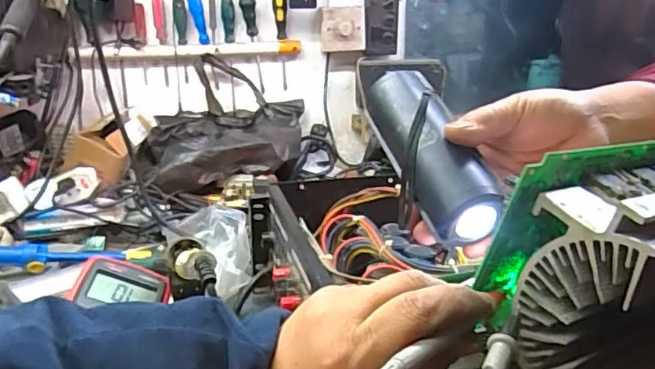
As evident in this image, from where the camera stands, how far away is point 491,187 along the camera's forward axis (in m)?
0.363

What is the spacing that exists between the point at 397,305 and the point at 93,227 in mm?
723

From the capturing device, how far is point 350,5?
116.2 cm

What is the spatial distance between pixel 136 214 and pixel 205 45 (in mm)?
373

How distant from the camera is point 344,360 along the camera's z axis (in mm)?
259

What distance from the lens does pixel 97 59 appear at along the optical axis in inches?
43.17

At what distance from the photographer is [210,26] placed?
43.69 inches

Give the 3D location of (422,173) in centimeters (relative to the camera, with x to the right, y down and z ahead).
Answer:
(6.7, -0.8, 39.4)

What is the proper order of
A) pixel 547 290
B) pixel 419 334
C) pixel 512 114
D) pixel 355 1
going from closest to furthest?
pixel 419 334, pixel 547 290, pixel 512 114, pixel 355 1

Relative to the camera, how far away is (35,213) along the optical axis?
0.860 metres

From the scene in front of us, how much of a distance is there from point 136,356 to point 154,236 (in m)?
0.648

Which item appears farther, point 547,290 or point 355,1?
point 355,1

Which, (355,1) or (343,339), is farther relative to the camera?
(355,1)

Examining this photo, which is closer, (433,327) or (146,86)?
(433,327)

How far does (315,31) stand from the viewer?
1.159 metres

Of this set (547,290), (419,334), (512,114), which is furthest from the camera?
(512,114)

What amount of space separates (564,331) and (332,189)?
0.452 m

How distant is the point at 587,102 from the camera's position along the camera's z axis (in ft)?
1.375

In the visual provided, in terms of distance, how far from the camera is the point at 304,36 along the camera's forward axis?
1168 mm

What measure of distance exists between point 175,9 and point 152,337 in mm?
919

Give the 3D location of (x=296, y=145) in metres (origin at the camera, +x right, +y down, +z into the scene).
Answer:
(-0.061, -0.077, 1.096)

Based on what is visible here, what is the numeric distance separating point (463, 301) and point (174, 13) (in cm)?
97.9

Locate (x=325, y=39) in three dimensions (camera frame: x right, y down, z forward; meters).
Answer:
(-0.005, -0.299, 1.149)
